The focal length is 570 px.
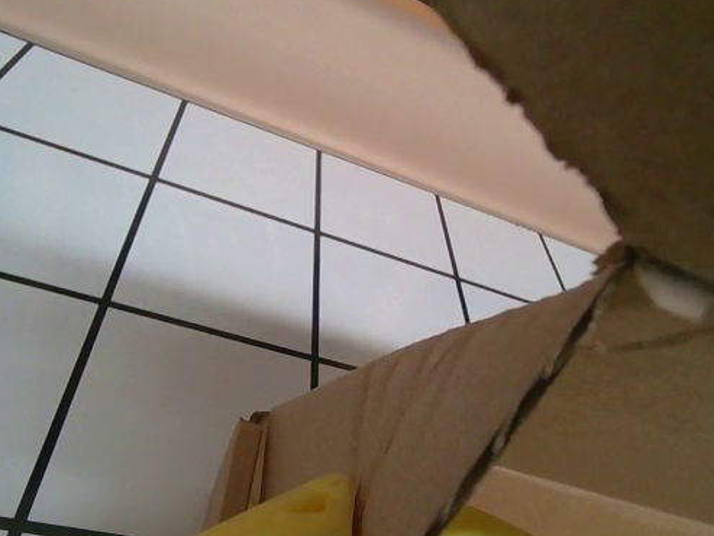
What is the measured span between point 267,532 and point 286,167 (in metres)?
0.339

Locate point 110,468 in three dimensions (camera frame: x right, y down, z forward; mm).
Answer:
(-88, 72, 199)

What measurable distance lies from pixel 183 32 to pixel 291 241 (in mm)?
186

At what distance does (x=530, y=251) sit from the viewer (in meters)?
0.457

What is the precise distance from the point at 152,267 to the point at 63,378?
0.075 meters

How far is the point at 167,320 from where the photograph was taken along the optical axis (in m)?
0.258

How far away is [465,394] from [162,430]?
7.06 inches

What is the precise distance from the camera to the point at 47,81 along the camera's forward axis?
0.347 m

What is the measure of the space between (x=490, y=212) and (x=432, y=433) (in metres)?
0.421

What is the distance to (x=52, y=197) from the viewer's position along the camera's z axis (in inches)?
11.05

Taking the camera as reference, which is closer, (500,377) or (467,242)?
(500,377)

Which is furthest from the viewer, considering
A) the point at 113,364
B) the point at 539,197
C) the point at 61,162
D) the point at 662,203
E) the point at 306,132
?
the point at 539,197

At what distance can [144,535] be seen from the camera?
0.188 meters

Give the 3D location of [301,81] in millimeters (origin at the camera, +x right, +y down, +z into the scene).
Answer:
(-41, -139, 435)

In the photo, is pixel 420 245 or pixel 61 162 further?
pixel 420 245

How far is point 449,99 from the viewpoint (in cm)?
45.0

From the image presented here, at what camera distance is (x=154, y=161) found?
33.6 centimetres

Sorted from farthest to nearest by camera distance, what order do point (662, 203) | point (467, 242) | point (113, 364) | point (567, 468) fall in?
point (467, 242) > point (113, 364) > point (567, 468) > point (662, 203)

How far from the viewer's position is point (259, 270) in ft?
1.011

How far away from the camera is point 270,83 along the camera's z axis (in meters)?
0.435

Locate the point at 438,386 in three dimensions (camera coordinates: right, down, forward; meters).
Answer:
(0.011, 0.016, 0.079)

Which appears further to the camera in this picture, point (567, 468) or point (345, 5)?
point (345, 5)

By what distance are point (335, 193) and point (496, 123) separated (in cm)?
15.7
